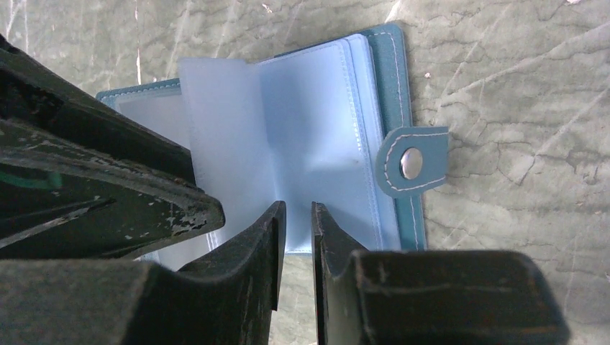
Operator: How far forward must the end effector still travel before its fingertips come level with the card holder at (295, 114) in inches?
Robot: 1.2 inches
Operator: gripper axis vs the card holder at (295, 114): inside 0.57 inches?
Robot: no
